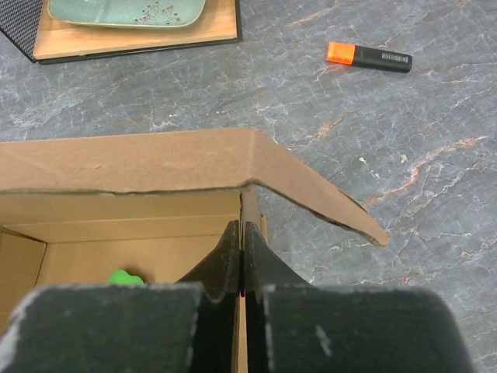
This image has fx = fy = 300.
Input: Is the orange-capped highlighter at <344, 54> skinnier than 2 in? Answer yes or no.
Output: Yes.
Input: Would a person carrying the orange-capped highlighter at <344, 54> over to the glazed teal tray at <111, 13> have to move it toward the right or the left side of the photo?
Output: left
